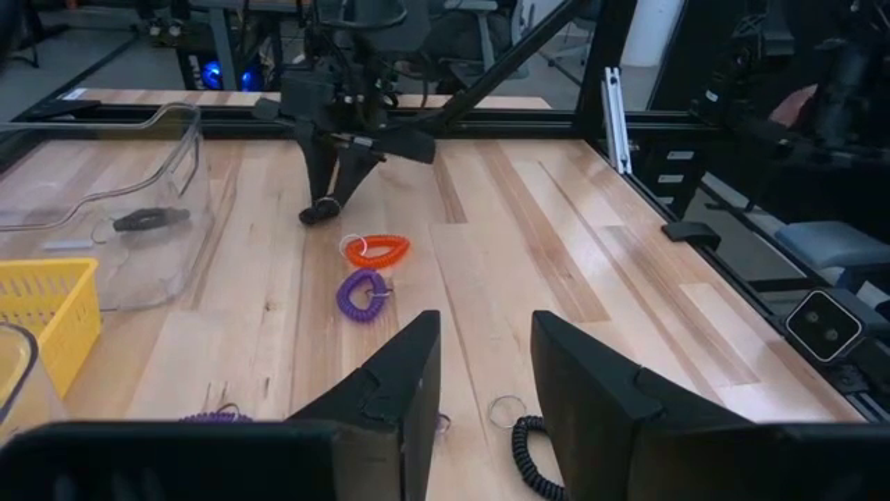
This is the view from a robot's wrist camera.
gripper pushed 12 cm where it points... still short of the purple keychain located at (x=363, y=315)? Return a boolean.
true
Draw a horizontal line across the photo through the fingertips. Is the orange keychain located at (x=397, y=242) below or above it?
The orange keychain located at (x=397, y=242) appears above the fingertips in the photo.
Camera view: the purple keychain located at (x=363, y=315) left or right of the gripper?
Going by the photo, left.
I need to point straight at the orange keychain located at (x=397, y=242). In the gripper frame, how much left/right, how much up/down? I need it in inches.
To center the orange keychain located at (x=397, y=242) on the tool axis, the gripper moves 2.4 in to the left and 3.3 in down.
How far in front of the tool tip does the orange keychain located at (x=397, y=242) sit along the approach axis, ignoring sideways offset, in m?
The orange keychain located at (x=397, y=242) is 0.318 m ahead.
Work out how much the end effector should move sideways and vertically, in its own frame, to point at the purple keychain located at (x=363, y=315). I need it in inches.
The in-plane displacement from the gripper axis to the purple keychain located at (x=363, y=315) amounts to 3.1 in to the left and 4.5 in down.
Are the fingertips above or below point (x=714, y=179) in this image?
In the image, the fingertips are below point (x=714, y=179).
